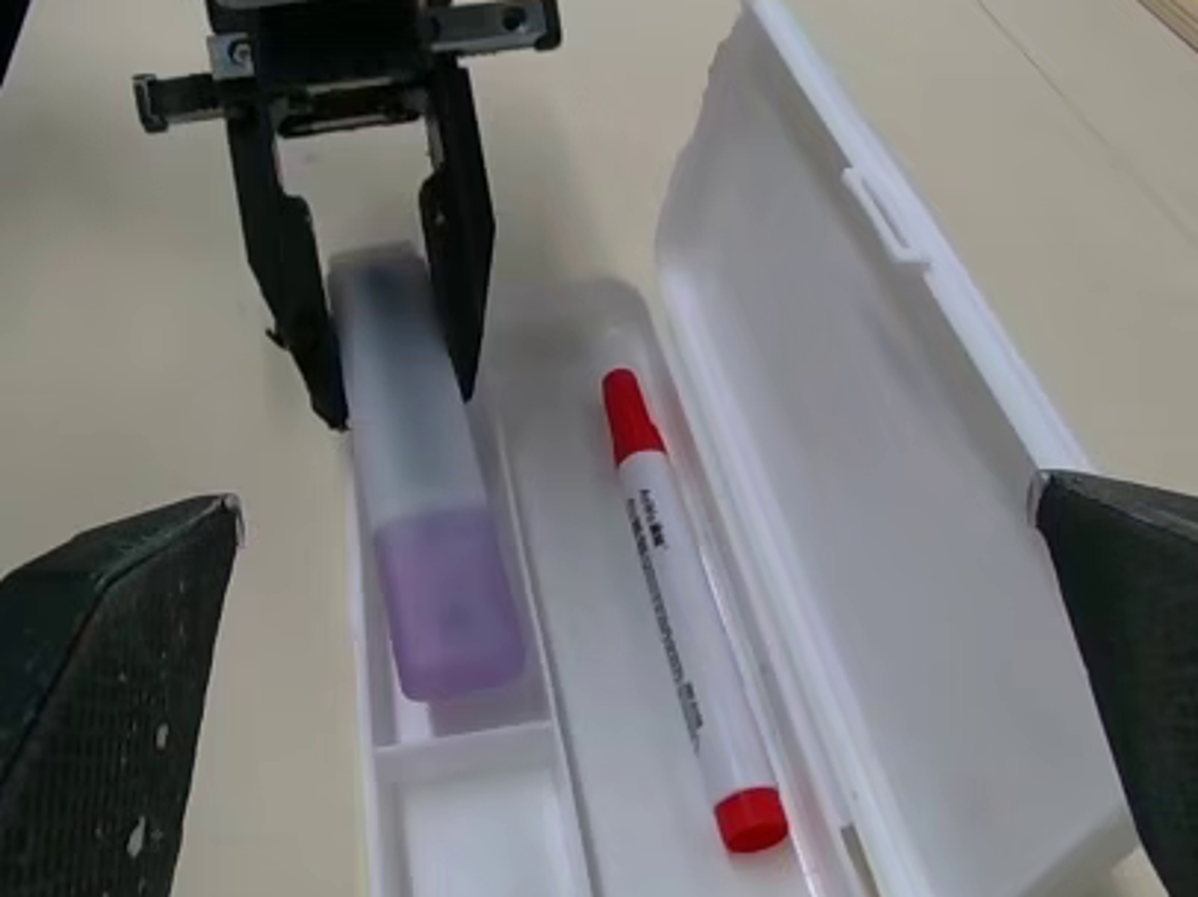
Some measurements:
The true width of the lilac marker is 27mm.
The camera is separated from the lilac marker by 243mm.
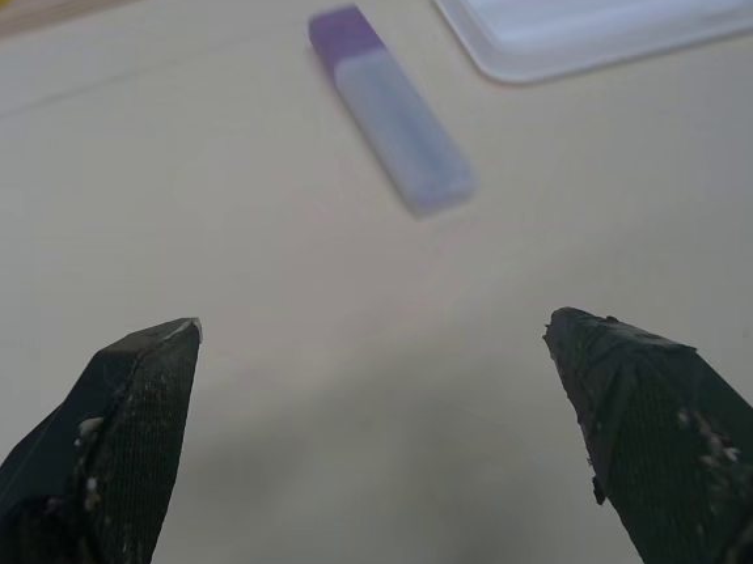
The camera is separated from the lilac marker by 199mm.
